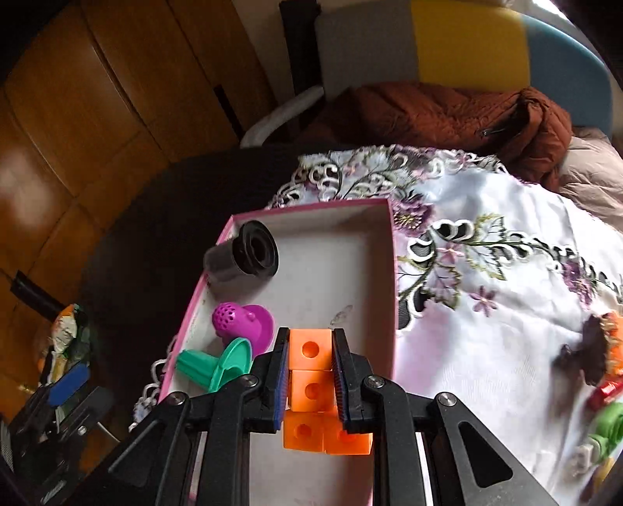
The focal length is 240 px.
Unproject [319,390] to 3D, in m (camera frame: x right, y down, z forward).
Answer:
(0.004, 0.049, 0.092)

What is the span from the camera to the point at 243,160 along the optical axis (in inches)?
17.00

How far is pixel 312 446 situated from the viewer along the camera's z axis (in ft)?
0.264

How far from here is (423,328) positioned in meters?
0.171

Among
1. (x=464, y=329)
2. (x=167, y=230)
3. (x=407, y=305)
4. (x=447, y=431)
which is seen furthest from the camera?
(x=167, y=230)

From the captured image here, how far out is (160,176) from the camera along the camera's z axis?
0.603m

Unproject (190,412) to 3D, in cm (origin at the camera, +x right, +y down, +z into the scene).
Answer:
(-3.9, 4.6, 6.2)

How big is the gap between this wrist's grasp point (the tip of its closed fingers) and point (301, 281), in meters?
0.096

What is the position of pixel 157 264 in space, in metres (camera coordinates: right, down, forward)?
(-0.241, -0.012, 0.324)

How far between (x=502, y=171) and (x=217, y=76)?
3.874ft

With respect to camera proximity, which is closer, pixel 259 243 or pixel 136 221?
pixel 259 243

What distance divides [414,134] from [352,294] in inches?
15.74

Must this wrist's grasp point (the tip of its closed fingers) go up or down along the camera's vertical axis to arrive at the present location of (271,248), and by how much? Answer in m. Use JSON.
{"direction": "up", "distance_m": 0.061}

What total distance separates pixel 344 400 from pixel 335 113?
75.6 cm

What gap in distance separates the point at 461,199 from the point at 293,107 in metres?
0.663

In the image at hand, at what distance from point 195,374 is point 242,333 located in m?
0.051

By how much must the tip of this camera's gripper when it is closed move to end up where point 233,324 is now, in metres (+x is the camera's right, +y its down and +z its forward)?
(-0.060, 0.003, 0.048)

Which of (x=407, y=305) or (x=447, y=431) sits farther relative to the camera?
(x=407, y=305)

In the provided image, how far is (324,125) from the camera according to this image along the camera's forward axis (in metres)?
0.625

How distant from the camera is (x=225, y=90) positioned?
84.1 centimetres

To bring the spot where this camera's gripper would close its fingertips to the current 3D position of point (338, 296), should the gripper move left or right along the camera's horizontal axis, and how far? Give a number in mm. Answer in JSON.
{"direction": "right", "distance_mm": 23}

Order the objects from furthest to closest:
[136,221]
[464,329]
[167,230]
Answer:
[136,221], [167,230], [464,329]

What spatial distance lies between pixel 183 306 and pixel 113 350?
16.1 cm

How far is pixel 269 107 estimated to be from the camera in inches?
43.58

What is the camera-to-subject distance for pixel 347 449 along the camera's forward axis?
7.7cm

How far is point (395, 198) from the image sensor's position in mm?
249
